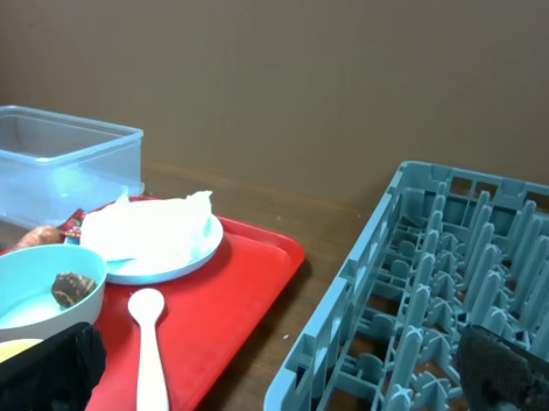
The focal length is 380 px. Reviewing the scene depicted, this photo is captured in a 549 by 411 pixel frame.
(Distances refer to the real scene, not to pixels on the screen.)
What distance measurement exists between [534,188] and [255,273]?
395 millimetres

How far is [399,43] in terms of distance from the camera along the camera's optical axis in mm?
524

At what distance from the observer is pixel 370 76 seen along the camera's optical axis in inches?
21.90

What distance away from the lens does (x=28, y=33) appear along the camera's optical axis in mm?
790

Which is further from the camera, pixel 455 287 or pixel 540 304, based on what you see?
pixel 455 287

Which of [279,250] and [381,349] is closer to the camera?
[381,349]

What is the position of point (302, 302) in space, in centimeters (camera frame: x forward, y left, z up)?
(40.7, -3.0, -10.4)

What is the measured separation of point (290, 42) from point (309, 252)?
325mm

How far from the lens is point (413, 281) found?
0.43m

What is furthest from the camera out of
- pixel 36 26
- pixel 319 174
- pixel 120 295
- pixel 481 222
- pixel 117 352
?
pixel 36 26

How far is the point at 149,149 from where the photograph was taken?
77.7 centimetres

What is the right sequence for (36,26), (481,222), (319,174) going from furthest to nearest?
1. (36,26)
2. (319,174)
3. (481,222)

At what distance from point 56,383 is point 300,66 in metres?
0.58

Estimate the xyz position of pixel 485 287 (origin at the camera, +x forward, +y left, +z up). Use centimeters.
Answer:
(36.8, -20.8, -8.0)

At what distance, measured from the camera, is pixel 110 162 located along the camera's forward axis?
0.55 metres

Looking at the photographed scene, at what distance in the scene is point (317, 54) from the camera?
1.880ft

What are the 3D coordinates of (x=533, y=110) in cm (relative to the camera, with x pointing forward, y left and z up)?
(49.0, -34.2, 12.6)

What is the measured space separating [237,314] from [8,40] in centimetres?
84.3

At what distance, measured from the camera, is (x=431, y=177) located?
0.56m

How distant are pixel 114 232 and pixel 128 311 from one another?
117 millimetres

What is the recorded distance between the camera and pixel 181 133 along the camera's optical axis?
2.394ft

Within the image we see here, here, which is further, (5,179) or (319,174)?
(319,174)

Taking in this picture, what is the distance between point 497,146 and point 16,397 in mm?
592
